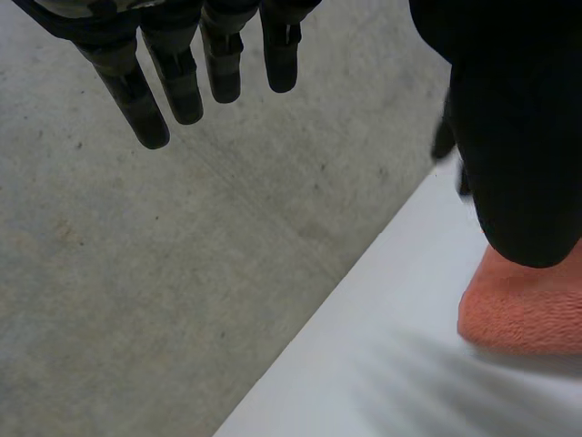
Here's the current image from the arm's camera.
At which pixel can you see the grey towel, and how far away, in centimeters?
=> This image doesn't seem to have a grey towel in it.
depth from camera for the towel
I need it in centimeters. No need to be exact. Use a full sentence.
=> The distance from the camera to the towel is 23 cm.
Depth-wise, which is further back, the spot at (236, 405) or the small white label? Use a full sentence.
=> No small white label in view, so I can't say.
